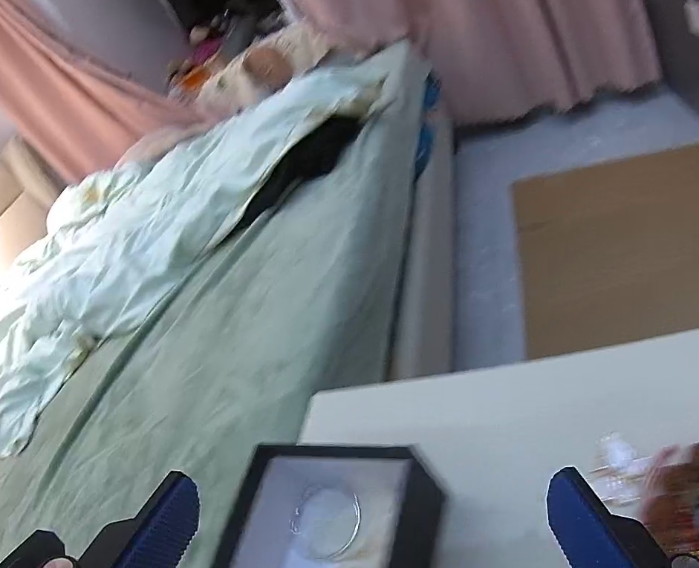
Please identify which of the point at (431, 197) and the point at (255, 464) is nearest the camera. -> the point at (255, 464)
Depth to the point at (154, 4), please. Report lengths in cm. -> about 210.1 cm
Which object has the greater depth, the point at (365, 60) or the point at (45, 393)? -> the point at (365, 60)
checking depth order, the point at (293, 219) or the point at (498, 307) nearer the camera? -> the point at (293, 219)
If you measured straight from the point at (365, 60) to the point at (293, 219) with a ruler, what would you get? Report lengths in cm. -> about 94.4 cm
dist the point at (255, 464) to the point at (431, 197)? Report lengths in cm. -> about 78.2 cm
